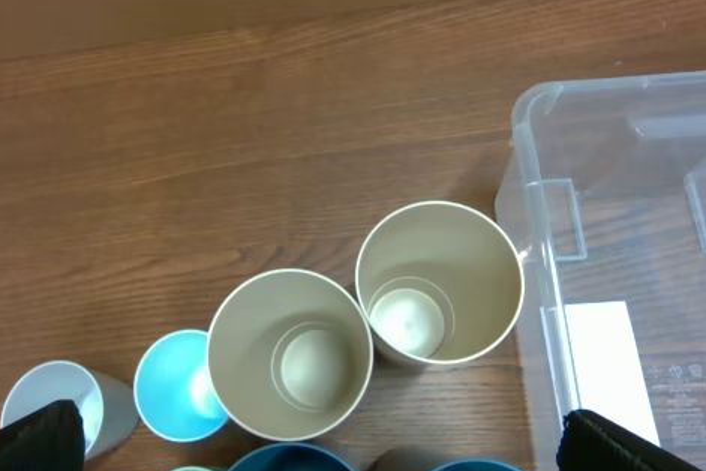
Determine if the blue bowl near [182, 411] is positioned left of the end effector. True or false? True
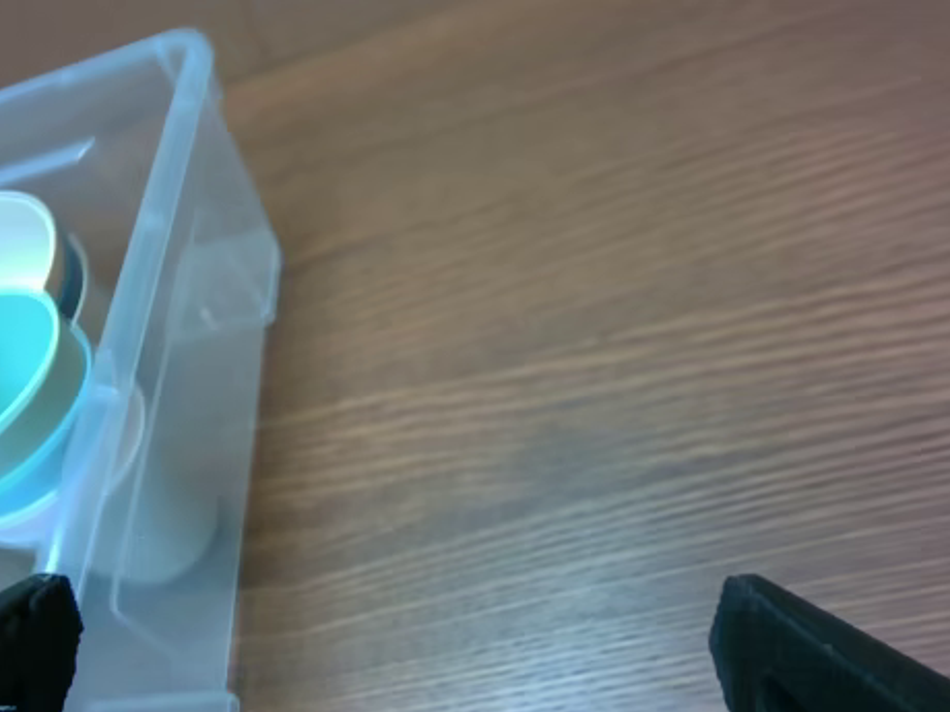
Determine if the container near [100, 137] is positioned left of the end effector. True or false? True
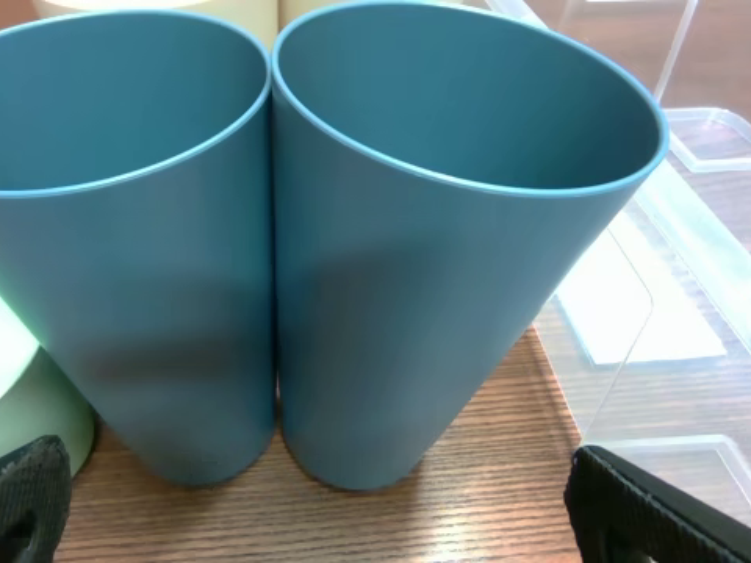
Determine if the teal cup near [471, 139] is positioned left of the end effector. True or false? False
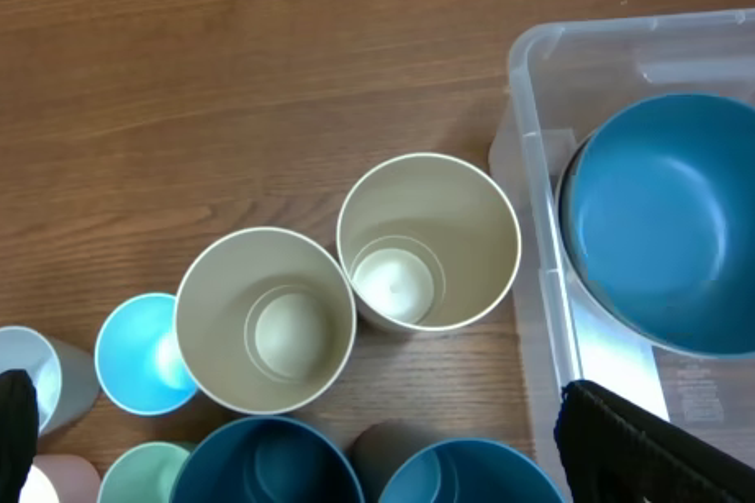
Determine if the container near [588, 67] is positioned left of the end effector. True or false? False
